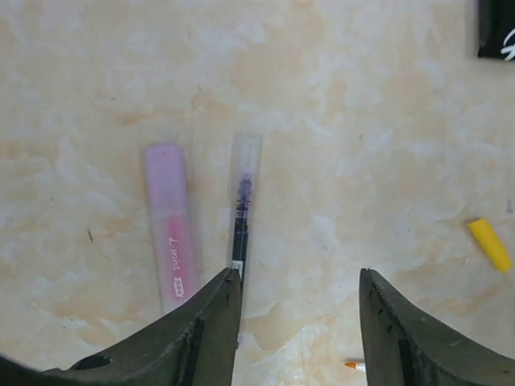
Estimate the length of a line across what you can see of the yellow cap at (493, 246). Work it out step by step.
Actual size ~ 4.2 cm
Edges: (475, 221), (509, 269)
Size in the image = sqrt((509 - 475)**2 + (269 - 221)**2) = 59 px
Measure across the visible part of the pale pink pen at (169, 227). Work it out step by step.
Actual size ~ 2.3 cm
Edges: (153, 229), (190, 225)
Size in the image = sqrt((190 - 153)**2 + (229 - 225)**2) = 37 px
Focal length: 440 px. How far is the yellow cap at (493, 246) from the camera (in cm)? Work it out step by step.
Depth = focal length * actual size / size in the image = 440 * 4.2 / 59 = 31.3 cm
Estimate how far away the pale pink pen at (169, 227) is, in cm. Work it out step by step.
Depth = focal length * actual size / size in the image = 440 * 2.3 / 37 = 27.4 cm
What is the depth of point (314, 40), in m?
0.30
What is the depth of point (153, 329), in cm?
9.1
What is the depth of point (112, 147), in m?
0.29
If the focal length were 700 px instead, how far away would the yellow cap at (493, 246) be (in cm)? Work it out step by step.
Depth = focal length * actual size / size in the image = 700 * 4.2 / 59 = 49.8 cm
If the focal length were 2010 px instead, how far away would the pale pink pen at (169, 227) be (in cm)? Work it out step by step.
Depth = focal length * actual size / size in the image = 2010 * 2.3 / 37 = 124.9 cm
